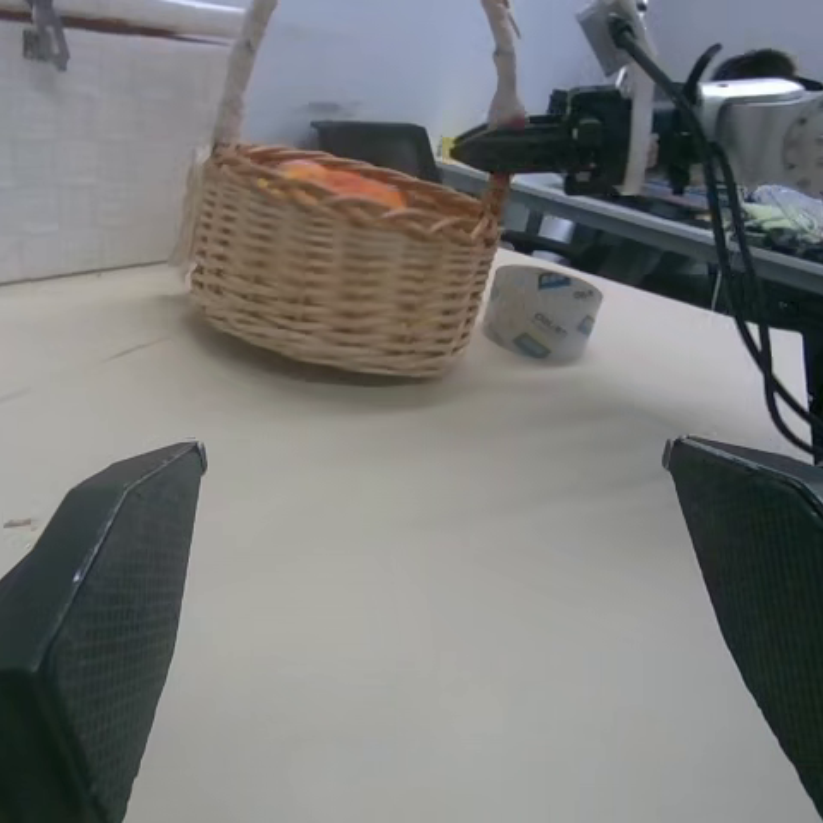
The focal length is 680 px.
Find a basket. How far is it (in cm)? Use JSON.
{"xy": [335, 275], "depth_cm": 38.1}
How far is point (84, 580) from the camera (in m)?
0.063
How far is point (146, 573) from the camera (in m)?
0.077
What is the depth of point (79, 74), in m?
0.448
